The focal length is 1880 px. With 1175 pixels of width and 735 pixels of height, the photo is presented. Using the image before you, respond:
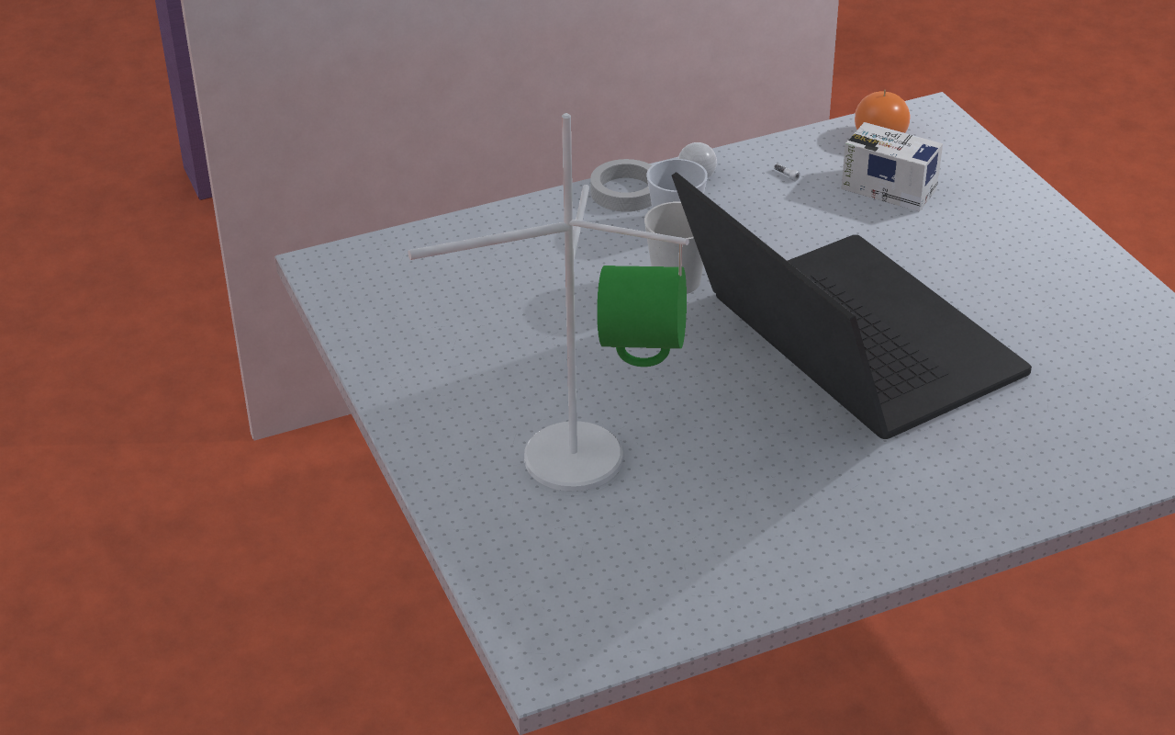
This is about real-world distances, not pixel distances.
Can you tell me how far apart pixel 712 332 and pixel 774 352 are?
3.50 inches

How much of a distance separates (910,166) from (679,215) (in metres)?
0.355

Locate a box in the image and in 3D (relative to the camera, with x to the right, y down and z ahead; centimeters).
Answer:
(891, 166), at (43.0, -28.4, 265.3)

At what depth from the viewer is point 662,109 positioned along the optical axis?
3.176 meters

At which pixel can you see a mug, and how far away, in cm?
(642, 310), 197.1 cm

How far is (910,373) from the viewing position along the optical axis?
7.757ft

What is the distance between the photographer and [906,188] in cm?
266.1

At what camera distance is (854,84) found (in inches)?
163.75

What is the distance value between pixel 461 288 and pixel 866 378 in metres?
0.617

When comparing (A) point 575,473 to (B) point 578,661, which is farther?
(A) point 575,473

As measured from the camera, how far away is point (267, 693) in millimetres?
2782

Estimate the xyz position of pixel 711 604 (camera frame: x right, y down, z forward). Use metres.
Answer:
(0.137, 0.261, 2.071)

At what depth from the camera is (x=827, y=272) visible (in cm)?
253.9

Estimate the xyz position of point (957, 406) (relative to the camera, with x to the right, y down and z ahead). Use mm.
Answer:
(459, 48, 2327)

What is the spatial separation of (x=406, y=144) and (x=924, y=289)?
36.66 inches

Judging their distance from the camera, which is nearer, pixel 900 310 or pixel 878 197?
pixel 900 310

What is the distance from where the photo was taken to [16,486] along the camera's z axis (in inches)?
123.89

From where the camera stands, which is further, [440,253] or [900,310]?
[900,310]

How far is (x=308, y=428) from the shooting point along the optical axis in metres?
3.256
